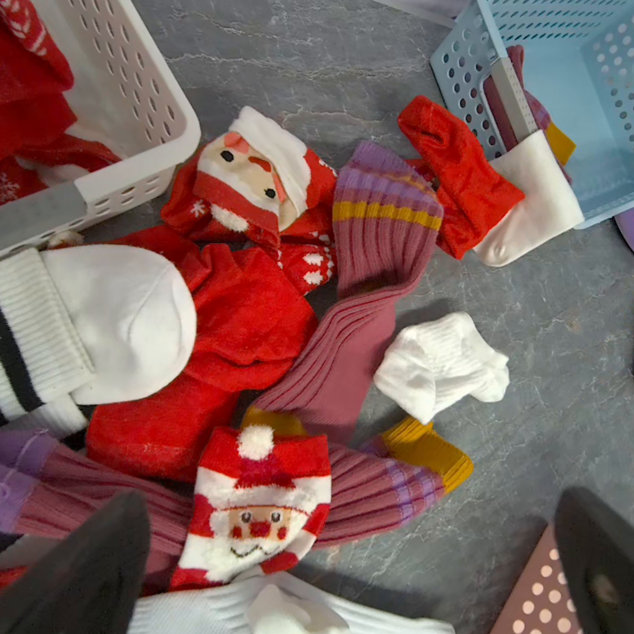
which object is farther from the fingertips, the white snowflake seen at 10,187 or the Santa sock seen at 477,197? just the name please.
The Santa sock
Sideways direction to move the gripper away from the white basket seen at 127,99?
Right
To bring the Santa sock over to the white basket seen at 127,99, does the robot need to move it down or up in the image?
Up
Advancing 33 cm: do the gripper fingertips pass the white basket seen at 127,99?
Yes
